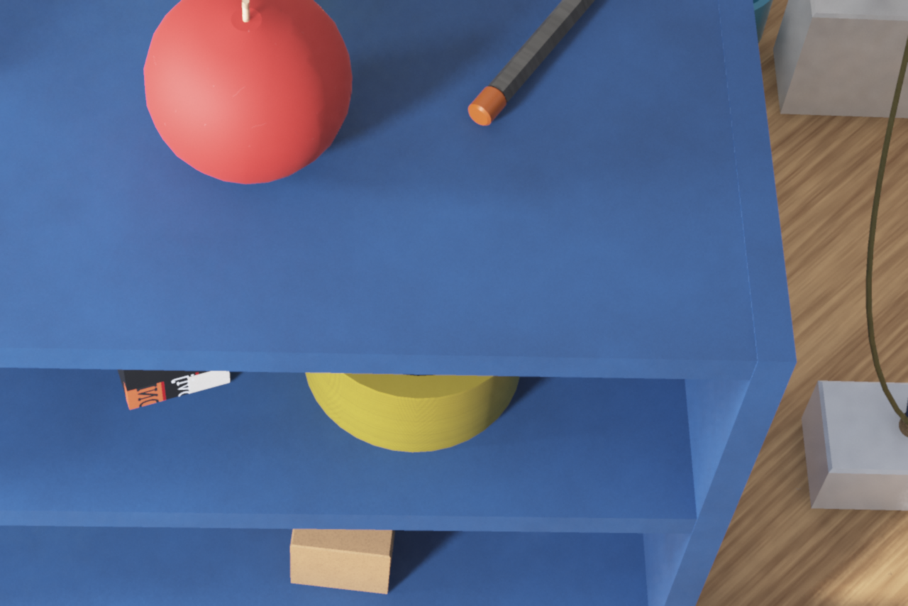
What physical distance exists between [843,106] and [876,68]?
0.04 m

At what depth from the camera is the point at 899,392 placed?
1178 millimetres

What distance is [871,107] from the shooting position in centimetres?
133.6

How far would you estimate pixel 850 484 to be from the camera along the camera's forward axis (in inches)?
45.76

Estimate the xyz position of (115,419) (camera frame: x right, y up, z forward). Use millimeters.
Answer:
(-146, -50, 870)

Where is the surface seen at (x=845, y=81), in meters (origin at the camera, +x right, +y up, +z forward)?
(0.255, 0.144, 1.313)

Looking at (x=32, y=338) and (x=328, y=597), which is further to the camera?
(x=328, y=597)

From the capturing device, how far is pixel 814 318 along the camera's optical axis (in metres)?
1.26

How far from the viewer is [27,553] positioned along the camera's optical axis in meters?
0.98

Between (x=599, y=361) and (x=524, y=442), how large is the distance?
139mm

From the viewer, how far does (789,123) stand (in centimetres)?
134.0

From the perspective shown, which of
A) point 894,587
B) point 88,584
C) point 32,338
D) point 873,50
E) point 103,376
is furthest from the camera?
point 873,50

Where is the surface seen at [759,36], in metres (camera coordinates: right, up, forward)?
(0.207, 0.180, 1.363)

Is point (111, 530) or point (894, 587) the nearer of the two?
point (111, 530)

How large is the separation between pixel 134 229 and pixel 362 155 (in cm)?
9.3

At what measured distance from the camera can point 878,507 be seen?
1189 millimetres

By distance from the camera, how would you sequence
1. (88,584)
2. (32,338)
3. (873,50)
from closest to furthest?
(32,338)
(88,584)
(873,50)

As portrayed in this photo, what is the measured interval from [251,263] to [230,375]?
0.457ft

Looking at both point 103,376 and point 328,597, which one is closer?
point 103,376

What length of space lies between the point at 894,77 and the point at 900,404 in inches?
9.73

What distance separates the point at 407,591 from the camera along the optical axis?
3.227 ft

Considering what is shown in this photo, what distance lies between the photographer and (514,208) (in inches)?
30.56

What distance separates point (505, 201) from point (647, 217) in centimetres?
5.5
